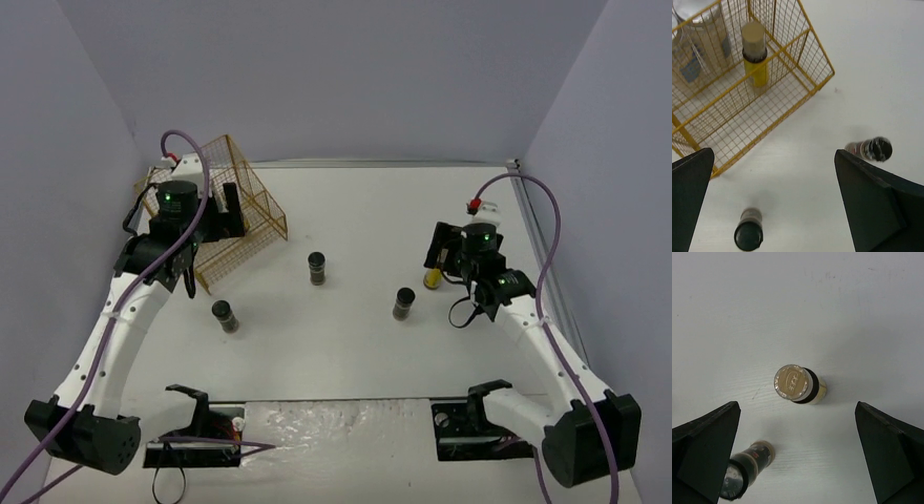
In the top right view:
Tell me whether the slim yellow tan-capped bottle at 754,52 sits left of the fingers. Yes
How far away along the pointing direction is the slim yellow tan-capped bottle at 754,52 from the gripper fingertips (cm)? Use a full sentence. Depth-wise, along the approach, the slim yellow tan-capped bottle at 754,52 lies in front of the fingers by 17.0 cm.
